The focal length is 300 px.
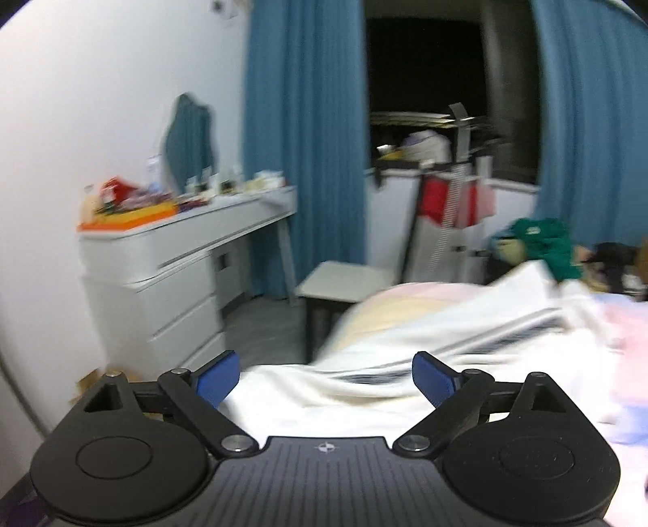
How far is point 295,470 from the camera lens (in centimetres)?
5.2

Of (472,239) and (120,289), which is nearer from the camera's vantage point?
(120,289)

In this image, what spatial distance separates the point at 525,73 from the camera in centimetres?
130.9

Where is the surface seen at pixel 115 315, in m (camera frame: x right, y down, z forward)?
(-0.796, 0.116, 0.915)

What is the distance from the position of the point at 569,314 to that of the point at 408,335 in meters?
0.292

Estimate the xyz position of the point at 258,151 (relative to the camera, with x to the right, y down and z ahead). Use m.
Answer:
(-0.482, -0.895, 1.865)

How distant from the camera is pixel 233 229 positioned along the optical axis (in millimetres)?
1268

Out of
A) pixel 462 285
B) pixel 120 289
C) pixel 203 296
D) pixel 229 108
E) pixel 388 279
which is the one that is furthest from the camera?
pixel 229 108

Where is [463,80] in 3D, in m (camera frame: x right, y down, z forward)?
(0.898, -1.365, 1.543)

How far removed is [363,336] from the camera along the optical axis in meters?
0.554

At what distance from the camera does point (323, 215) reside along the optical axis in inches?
74.89

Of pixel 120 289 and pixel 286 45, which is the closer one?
pixel 120 289

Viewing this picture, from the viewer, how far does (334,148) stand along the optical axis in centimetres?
173.9

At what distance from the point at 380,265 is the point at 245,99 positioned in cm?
149.1

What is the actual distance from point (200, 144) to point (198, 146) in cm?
2.4

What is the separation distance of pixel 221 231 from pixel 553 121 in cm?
189.3

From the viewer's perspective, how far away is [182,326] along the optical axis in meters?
1.020

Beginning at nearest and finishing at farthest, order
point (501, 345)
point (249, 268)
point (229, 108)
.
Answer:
point (501, 345) < point (229, 108) < point (249, 268)

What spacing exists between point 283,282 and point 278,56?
159.3 cm

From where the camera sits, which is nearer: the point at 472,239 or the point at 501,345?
the point at 501,345

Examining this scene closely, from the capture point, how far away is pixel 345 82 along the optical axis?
1.560 meters

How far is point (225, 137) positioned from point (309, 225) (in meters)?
0.801

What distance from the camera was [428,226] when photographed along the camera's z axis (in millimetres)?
1513
